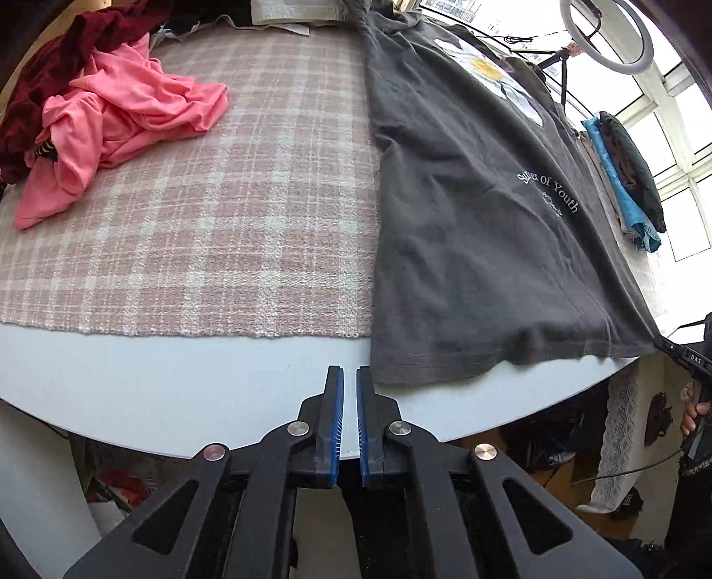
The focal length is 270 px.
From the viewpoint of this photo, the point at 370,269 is 16.9 cm away.
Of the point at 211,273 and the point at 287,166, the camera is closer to the point at 211,273.
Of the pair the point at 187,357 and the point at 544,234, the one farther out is the point at 544,234.
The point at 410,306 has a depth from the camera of 16.5 cm.
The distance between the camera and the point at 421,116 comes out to 20.8 cm.
